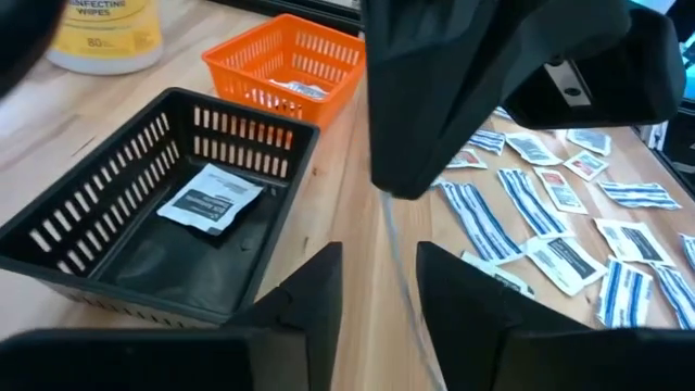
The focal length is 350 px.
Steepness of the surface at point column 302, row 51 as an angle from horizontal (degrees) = 71
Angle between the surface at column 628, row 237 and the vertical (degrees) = 89
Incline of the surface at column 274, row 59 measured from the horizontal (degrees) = 75
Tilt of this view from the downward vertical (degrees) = 47
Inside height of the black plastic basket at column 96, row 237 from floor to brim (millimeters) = 54
